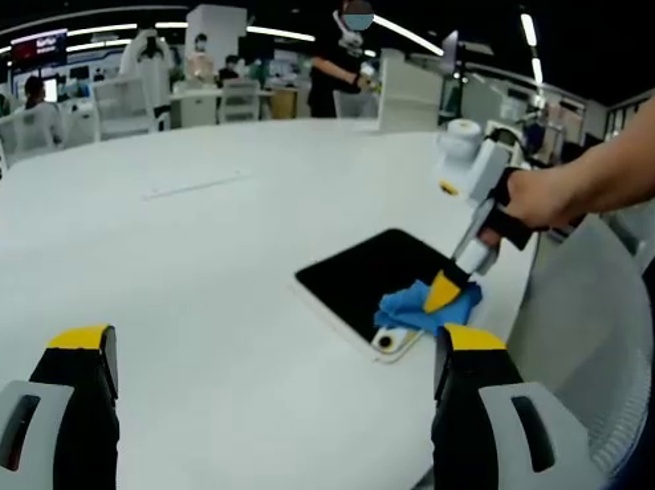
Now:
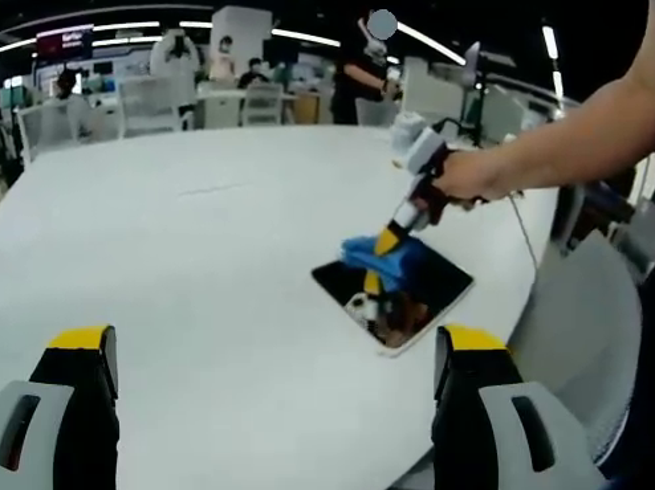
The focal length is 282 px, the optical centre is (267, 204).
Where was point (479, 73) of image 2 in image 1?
[458, 63]
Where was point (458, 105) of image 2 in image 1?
[437, 95]
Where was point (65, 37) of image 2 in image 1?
[39, 43]
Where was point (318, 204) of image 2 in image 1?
[300, 200]
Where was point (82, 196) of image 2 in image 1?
[55, 205]
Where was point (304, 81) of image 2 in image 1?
[280, 77]
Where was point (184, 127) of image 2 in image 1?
[161, 128]
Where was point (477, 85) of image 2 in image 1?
[456, 74]
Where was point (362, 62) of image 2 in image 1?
[335, 57]
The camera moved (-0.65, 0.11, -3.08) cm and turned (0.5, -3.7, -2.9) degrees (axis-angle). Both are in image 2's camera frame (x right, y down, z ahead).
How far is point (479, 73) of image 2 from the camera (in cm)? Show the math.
In image 1: (458, 63)
Lens distortion: too large to triangulate
Depth: about 158.0 cm
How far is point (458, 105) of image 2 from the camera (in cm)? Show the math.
In image 1: (437, 95)
Lens distortion: too large to triangulate
Depth: about 135.8 cm
